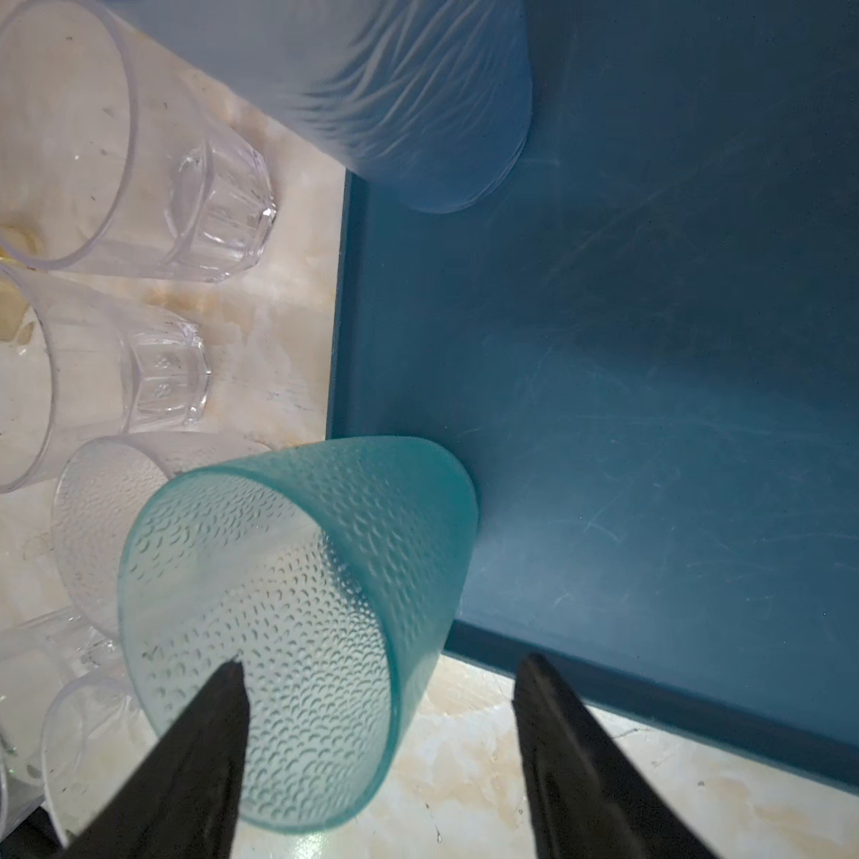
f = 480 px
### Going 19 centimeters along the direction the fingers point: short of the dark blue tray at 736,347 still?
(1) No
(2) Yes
(1) No

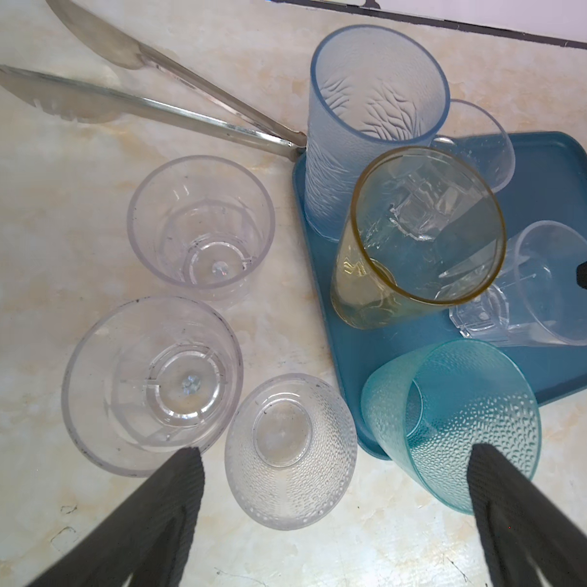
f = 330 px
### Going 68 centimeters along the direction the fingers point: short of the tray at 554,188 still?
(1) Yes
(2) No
(2) No

